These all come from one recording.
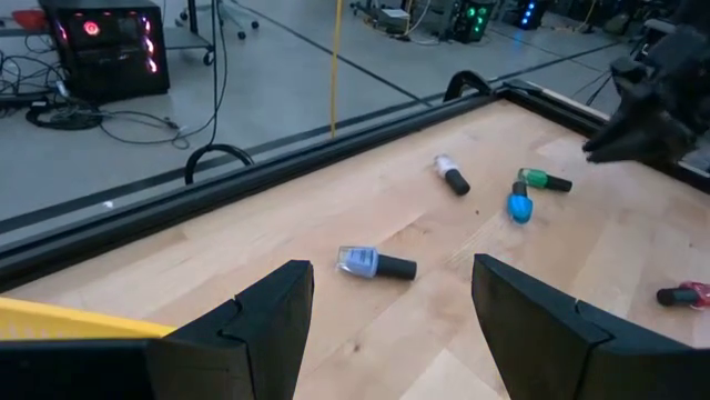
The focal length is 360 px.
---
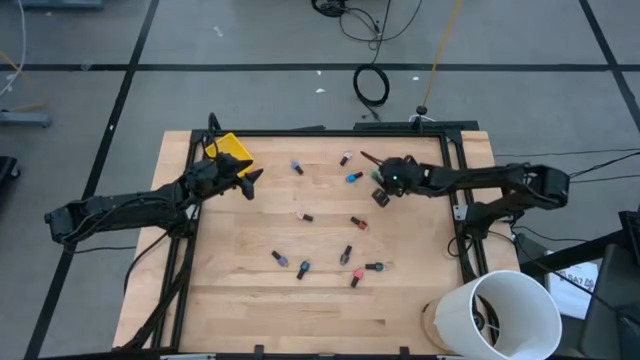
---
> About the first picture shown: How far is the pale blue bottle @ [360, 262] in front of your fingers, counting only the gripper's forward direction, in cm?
15.1 centimetres
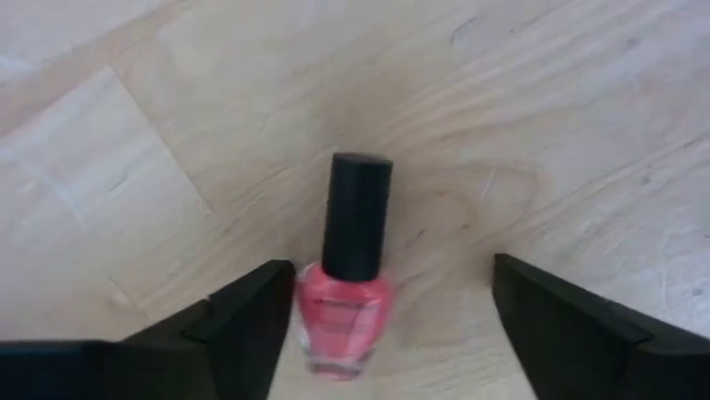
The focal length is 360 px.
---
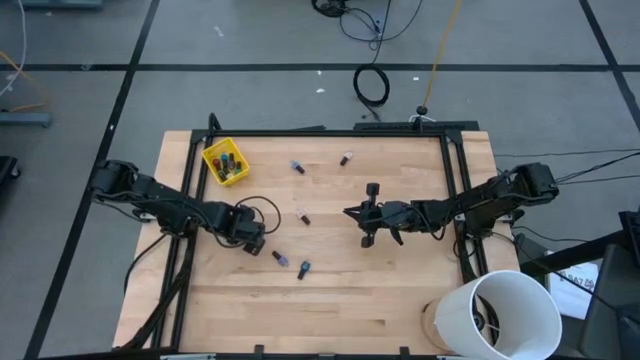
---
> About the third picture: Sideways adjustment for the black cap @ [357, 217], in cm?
1.0 centimetres left
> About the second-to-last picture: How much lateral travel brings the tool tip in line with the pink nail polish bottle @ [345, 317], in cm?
1.3 centimetres left
